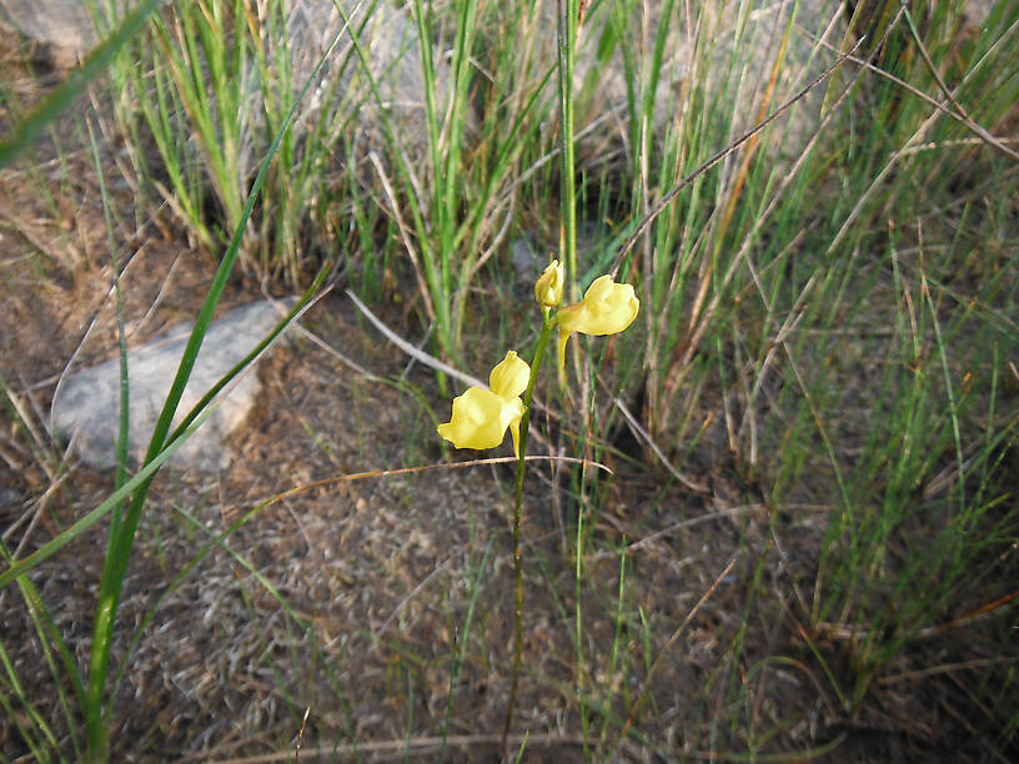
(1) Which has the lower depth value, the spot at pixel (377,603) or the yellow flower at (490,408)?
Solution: the yellow flower at (490,408)
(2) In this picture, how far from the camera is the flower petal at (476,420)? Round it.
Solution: 18cm
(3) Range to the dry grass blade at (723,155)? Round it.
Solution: 20cm
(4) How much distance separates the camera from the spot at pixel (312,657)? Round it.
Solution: 27cm
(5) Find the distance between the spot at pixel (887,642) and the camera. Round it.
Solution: 28cm
